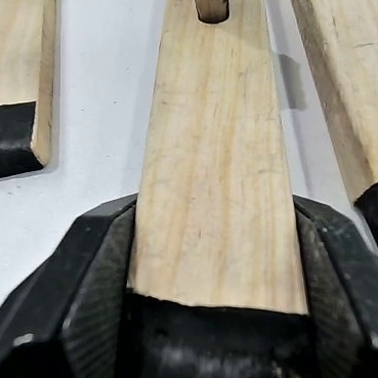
Question: What's the depth of the slotted leg @ (218, 182) in this frame in centimeters?
Answer: about 8.6 centimetres

Question: Report the depth value at pixel (334, 266). Measure in centimeters.
Answer: about 5.8 centimetres

Question: How far is pixel (164, 94) from where the picture was taken in centimeters?
Answer: about 10.4 centimetres

Question: Guess how far pixel (266, 203) is from the lens. Measure in centimeters.
Answer: about 8.1 centimetres

